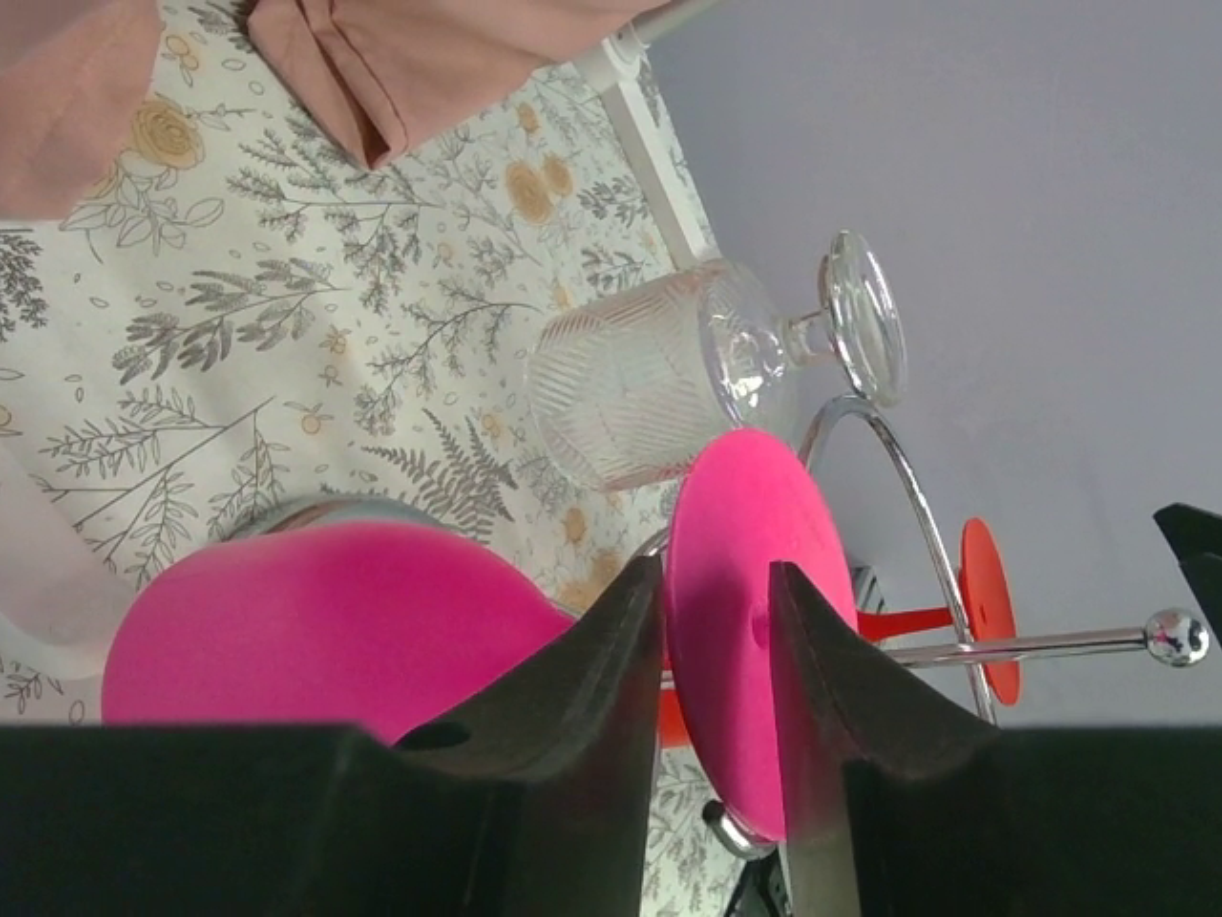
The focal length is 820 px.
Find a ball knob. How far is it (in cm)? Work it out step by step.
Location: (1179, 635)
Opposite edges: (1146, 639), (1209, 639)
Apparent span = 1209 - 1146 = 63 px
Real span ≈ 1.5 cm
Distance = focal length * real span / apparent span = 820 * 1.5 / 63 = 19.5 cm
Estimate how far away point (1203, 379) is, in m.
0.72
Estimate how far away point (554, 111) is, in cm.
55.4
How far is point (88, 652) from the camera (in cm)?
23.9
